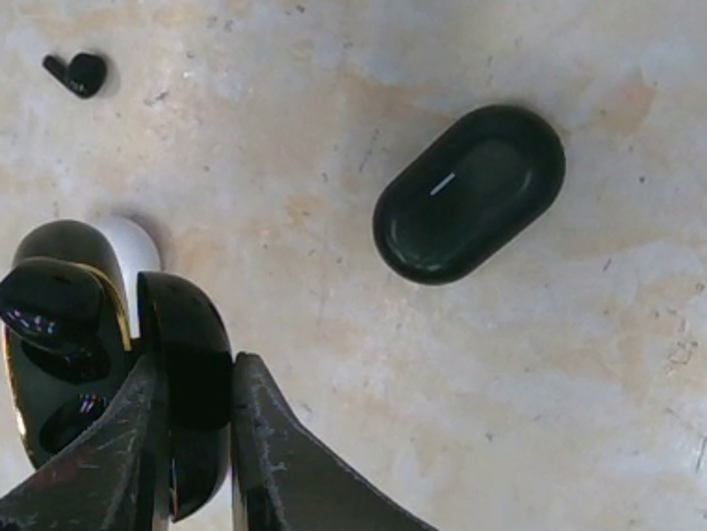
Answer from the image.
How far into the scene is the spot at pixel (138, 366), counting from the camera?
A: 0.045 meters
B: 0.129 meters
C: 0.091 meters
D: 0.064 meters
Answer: B
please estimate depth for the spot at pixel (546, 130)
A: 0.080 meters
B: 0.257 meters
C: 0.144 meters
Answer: B
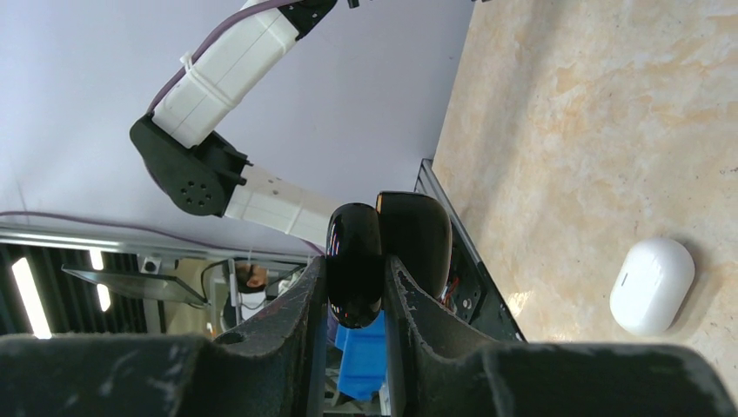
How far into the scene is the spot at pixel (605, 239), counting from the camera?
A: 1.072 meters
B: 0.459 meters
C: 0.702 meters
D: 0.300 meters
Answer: D
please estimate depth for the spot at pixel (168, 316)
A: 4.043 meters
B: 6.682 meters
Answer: A
